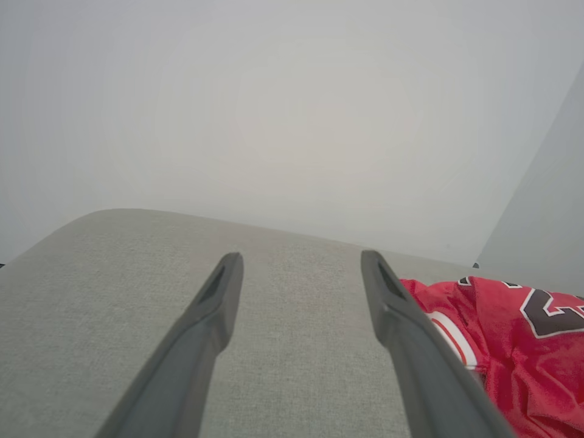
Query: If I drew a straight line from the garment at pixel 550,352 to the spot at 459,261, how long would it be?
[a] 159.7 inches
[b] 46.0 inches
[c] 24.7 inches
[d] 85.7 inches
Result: c
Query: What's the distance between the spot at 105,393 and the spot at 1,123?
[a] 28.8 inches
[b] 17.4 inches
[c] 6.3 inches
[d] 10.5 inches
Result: a
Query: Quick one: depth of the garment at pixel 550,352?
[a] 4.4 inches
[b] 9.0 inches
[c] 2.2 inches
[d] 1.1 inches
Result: b
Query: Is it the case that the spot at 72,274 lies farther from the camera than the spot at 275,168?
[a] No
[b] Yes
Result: a
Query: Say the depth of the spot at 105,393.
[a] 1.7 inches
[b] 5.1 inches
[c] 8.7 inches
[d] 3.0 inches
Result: c
